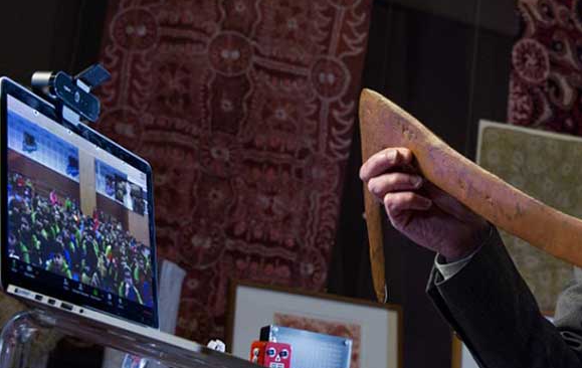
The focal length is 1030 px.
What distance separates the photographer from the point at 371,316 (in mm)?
4426

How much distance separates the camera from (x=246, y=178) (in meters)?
4.41

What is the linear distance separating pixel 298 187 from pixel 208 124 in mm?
467

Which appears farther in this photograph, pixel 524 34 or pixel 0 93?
pixel 524 34

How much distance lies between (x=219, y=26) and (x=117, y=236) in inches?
115

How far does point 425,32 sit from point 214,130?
4.08ft

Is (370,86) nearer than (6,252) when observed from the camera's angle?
No

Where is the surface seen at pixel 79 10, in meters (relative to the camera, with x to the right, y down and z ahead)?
(-0.89, -0.74, 4.50)

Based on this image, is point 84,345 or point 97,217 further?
point 84,345

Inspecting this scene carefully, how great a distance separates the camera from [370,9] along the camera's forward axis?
190 inches

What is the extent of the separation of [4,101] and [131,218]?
1.25 ft

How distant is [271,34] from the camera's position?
4.60 metres

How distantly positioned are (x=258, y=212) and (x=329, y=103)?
2.05 ft

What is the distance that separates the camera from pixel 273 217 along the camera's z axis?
4.40 m

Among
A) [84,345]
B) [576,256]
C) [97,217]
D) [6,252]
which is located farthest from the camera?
[84,345]

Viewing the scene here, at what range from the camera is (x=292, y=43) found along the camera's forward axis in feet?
15.2

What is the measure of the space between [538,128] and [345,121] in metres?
1.00

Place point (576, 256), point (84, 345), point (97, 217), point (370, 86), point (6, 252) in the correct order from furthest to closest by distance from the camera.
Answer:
point (370, 86)
point (84, 345)
point (97, 217)
point (6, 252)
point (576, 256)

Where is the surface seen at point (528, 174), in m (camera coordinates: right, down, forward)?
(1.12, -0.05, 4.76)

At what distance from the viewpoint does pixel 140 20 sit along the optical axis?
14.5 ft

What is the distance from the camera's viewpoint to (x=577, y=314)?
1644mm

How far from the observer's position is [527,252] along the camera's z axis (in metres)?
4.71

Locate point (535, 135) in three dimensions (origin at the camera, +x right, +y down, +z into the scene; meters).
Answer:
(1.18, -0.24, 4.86)
